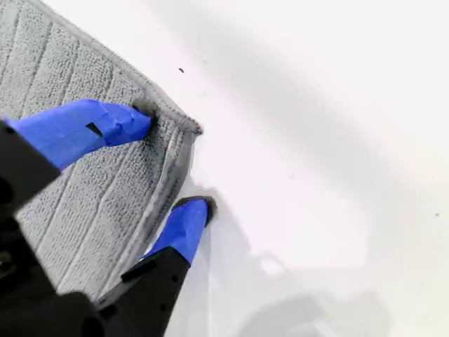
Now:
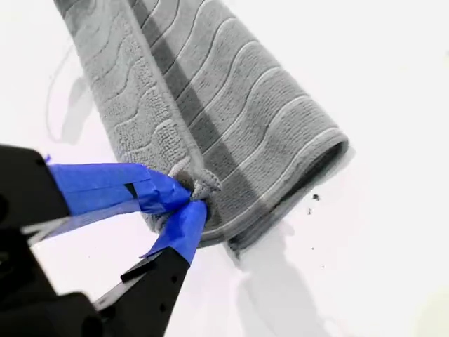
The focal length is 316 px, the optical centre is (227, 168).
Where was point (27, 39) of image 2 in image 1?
out of view
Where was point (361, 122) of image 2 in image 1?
out of view
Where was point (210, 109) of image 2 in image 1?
out of view
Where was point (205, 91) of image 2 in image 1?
out of view
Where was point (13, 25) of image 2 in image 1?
out of view
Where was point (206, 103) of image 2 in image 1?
out of view
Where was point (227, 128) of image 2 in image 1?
out of view
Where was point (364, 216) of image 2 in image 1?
out of view
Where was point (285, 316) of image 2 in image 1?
out of view
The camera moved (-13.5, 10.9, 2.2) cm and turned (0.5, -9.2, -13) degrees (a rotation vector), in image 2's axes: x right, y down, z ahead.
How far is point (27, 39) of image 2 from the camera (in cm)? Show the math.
Same point in image 1: out of view, so can't triangulate
Estimated depth ~ 39.2 cm
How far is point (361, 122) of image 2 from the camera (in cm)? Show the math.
Same point in image 1: out of view, so can't triangulate
Estimated depth ~ 16.5 cm
